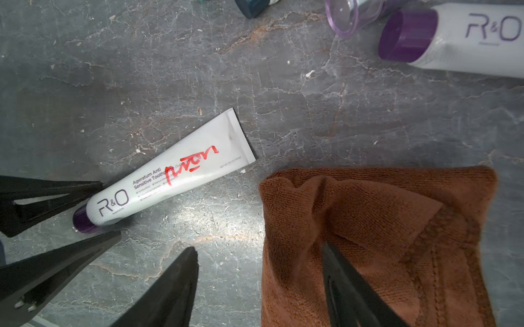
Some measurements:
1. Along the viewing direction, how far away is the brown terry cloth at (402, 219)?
10 centimeters
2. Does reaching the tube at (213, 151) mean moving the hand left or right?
Left
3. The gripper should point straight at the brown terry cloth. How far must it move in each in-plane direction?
8 centimeters right and 1 centimeter up
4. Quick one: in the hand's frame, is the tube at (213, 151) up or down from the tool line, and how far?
2 centimeters up
